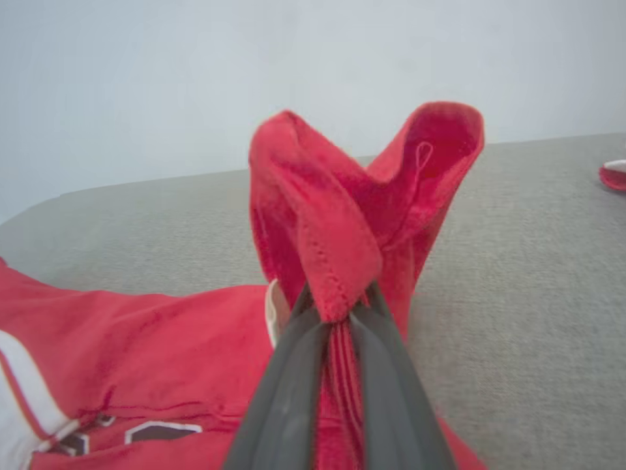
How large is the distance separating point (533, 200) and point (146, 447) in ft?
0.952

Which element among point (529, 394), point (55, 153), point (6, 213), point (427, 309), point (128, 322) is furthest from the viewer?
point (6, 213)

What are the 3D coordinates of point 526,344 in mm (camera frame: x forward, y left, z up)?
(141, -105, -54)

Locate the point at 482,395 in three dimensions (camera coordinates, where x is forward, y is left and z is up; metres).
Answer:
(0.130, -0.076, -0.072)

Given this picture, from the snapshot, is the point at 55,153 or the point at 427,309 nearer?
the point at 427,309

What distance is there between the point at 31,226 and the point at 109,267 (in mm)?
264

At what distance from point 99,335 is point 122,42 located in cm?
59.7

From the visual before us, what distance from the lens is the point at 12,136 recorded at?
2.599 feet

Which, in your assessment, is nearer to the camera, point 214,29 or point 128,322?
point 128,322

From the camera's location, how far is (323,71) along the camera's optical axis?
52.8 centimetres

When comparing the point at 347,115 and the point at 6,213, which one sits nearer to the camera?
the point at 347,115

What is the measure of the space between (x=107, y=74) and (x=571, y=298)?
78.3cm

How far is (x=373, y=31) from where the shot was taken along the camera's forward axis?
47.6 centimetres

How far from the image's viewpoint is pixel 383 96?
518mm

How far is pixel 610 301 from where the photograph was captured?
14.5cm

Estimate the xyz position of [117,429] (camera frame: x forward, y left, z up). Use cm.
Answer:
(16.3, 9.9, -9.9)

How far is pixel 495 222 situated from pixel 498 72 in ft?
1.157

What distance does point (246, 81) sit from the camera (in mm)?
574

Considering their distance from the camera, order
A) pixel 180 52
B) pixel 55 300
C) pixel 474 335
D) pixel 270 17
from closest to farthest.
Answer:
pixel 474 335 < pixel 55 300 < pixel 270 17 < pixel 180 52

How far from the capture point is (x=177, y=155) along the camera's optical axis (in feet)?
2.277

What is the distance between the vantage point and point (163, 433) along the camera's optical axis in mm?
155

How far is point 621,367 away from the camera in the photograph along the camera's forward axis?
0.394 feet

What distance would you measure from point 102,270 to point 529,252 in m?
0.345
